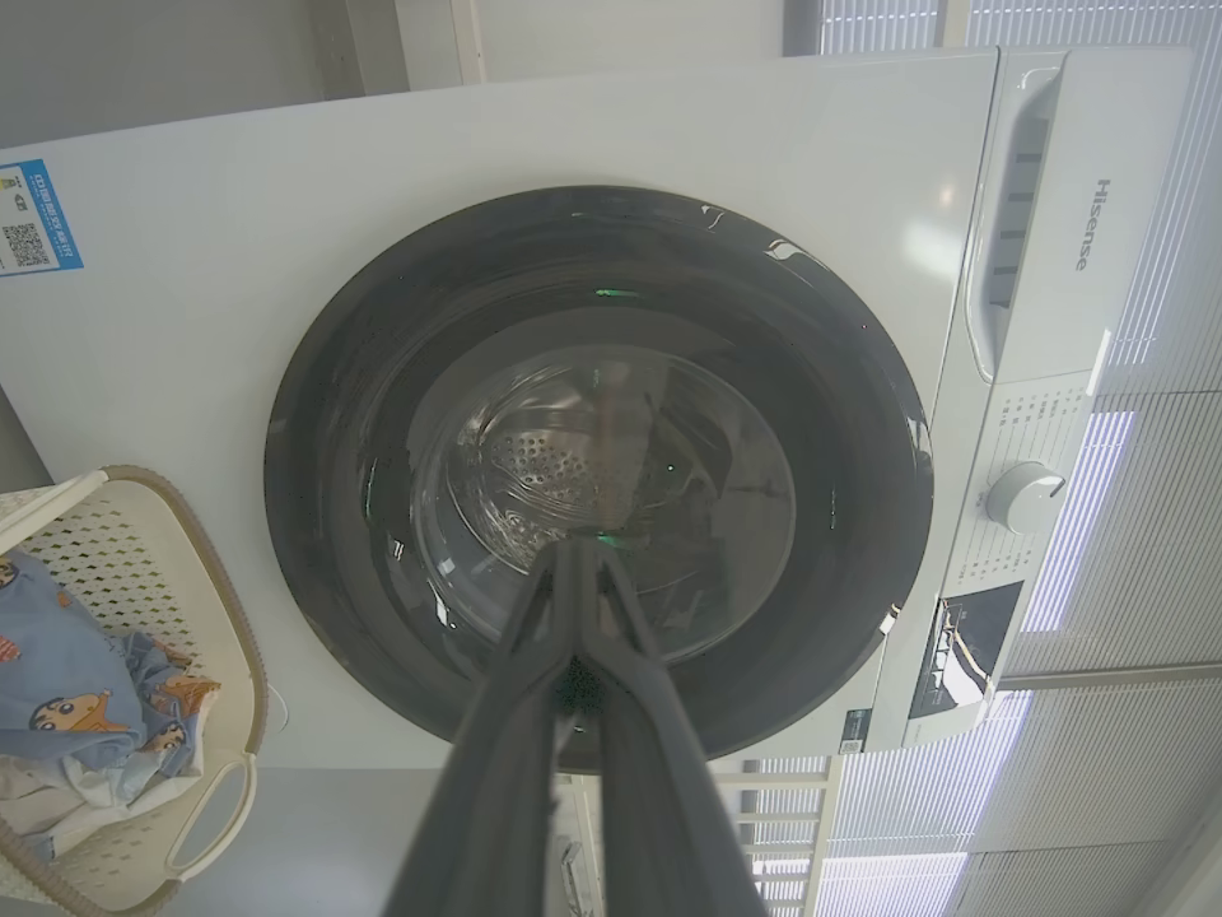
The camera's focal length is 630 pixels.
the knob seen at (1024,498) width across: 4.9cm
the door seen at (350,368) / the knob seen at (1024,498) distance: 47.1cm
